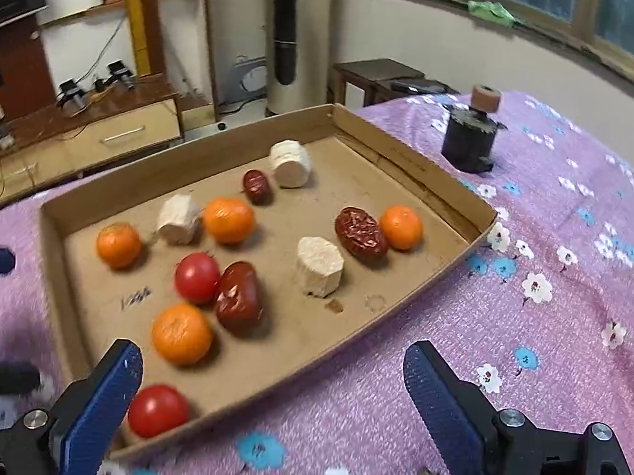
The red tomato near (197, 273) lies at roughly 21.1 centimetres from the camera.
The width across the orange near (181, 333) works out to 3.3 centimetres.
